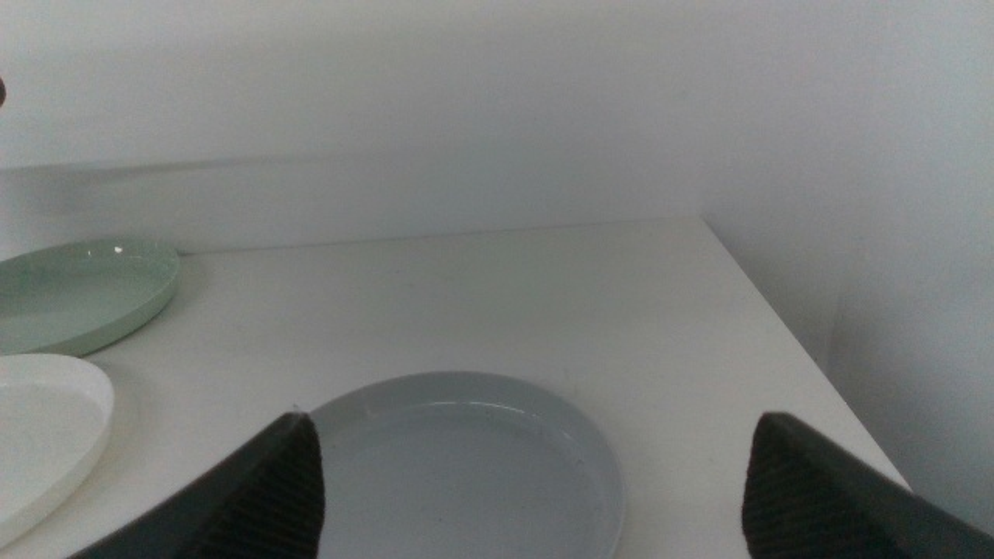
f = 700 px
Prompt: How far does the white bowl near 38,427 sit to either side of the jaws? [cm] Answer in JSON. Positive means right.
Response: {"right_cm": -28}

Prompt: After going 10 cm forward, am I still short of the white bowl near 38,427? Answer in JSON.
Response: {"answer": true}

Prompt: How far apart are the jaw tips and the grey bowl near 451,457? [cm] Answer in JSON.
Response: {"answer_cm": 27}

